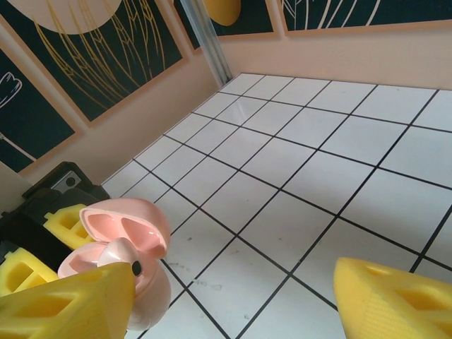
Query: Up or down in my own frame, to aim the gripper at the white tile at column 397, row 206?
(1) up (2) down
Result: (2) down
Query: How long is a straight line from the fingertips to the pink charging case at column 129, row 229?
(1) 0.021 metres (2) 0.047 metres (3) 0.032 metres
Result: (2) 0.047 metres
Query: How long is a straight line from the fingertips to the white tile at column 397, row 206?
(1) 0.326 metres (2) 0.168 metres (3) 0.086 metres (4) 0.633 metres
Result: (1) 0.326 metres
